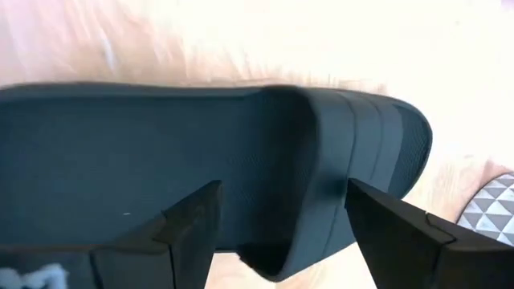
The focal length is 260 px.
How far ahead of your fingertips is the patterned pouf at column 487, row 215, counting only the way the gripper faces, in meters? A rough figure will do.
0.10 meters.
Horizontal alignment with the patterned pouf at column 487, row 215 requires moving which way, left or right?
Right, judging by the image.
